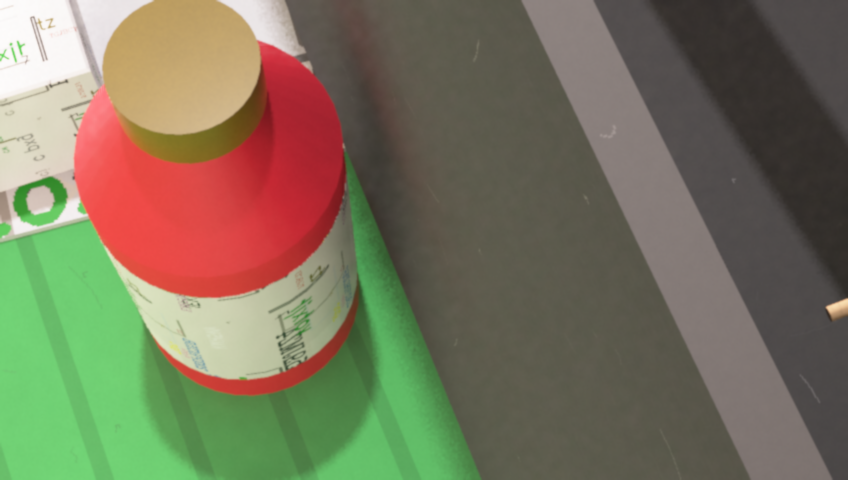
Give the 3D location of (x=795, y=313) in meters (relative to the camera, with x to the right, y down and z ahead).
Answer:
(0.098, 0.019, 0.393)

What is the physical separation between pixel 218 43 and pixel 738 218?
0.576 ft

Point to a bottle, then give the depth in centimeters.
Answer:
[221,197], 29.6 centimeters

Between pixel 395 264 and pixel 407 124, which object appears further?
pixel 395 264

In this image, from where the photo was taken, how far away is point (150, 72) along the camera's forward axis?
28.1 cm

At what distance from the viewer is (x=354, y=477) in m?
0.382

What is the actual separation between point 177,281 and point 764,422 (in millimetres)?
176

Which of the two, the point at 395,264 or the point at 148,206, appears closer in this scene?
the point at 148,206

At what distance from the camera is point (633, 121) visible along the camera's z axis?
17.2cm

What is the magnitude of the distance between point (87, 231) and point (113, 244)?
101 mm

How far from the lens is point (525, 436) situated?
0.946 ft

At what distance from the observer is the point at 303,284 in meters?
0.332

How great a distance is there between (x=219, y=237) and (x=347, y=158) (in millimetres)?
118

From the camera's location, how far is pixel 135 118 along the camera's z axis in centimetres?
27.7

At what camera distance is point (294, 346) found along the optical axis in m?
0.363

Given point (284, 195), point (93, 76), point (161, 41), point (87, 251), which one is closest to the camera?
point (161, 41)

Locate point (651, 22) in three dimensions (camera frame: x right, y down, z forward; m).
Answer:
(0.065, -0.062, 0.425)

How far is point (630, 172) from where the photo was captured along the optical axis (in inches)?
6.69
